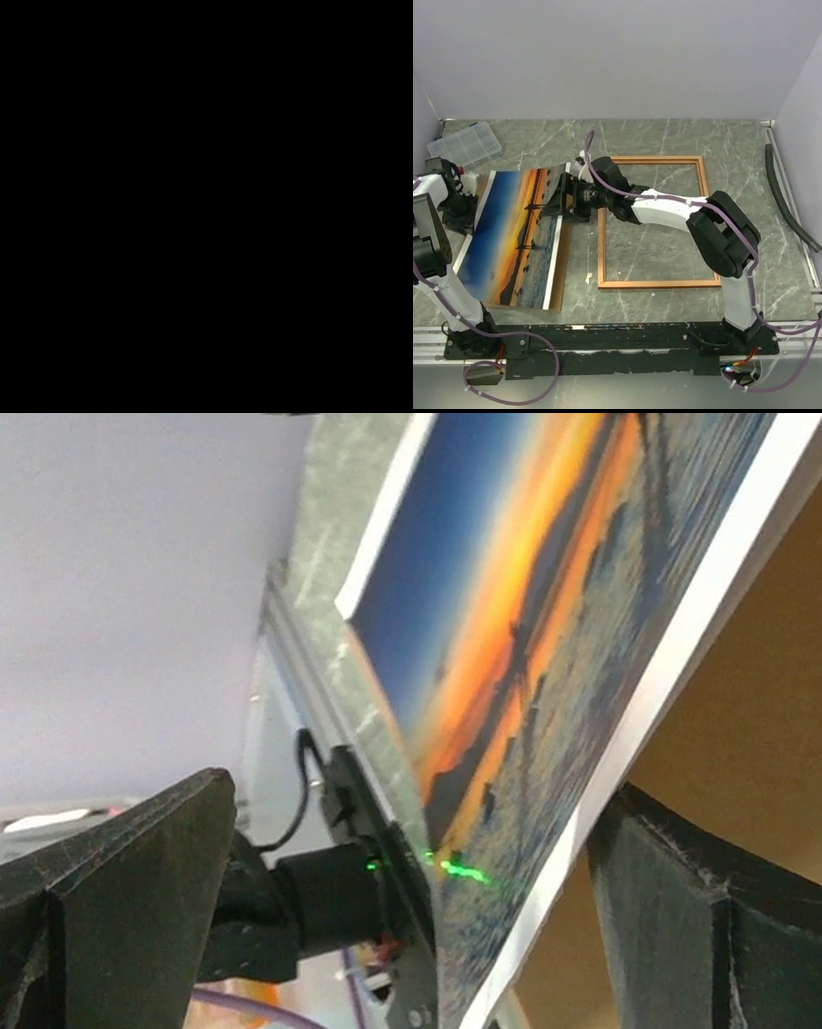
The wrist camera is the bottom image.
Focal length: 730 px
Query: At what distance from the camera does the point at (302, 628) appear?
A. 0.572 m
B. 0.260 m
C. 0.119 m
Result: A
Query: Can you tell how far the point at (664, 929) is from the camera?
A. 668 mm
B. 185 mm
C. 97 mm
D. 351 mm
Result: C
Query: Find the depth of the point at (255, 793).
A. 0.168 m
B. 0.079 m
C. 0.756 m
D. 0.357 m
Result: C
